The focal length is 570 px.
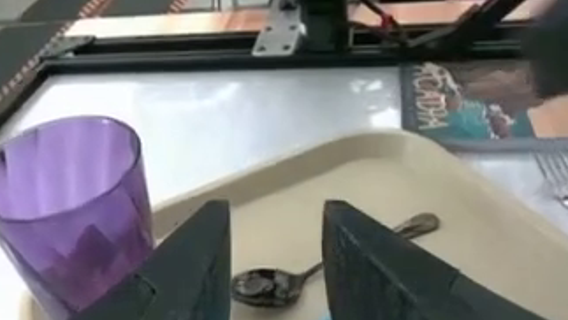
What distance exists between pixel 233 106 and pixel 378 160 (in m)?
0.18

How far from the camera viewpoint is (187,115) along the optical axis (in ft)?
2.05

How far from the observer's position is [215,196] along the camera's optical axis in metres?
0.49

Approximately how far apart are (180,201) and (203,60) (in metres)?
0.27

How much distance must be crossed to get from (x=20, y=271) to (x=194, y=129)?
0.32 m

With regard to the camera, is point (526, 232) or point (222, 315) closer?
point (222, 315)

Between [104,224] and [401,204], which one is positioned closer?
[104,224]

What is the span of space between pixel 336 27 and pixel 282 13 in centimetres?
12.3

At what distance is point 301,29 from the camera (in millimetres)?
712

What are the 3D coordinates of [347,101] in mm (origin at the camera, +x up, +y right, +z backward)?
(63, 65, -614)

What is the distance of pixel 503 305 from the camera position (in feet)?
0.23

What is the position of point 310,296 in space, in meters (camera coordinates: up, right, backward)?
(-0.095, 0.017, -0.411)

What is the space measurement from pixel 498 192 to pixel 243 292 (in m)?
0.21

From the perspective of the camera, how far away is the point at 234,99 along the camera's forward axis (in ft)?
2.10

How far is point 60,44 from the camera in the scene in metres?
0.77

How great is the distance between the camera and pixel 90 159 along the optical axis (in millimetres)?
344

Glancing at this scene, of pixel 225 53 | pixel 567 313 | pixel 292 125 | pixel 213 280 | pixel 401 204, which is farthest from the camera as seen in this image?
pixel 225 53

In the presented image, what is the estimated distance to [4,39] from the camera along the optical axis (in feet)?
9.42

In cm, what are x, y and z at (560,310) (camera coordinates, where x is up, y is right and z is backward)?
(-9.6, 17.5, -38.9)

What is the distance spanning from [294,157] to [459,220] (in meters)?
0.14

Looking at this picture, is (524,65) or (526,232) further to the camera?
(524,65)

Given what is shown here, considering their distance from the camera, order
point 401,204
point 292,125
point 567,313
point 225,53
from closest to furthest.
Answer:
point 567,313
point 401,204
point 292,125
point 225,53

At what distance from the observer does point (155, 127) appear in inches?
24.03
